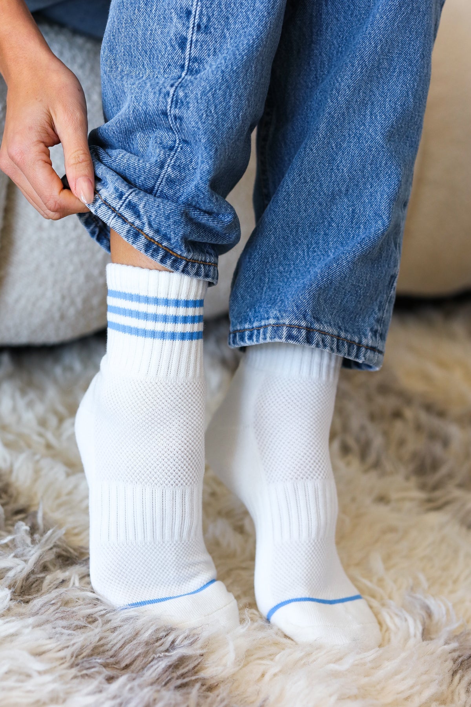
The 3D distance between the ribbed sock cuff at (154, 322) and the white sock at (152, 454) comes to 11 cm.
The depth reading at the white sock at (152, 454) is 73 cm.
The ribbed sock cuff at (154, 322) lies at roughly 72 cm from the camera.
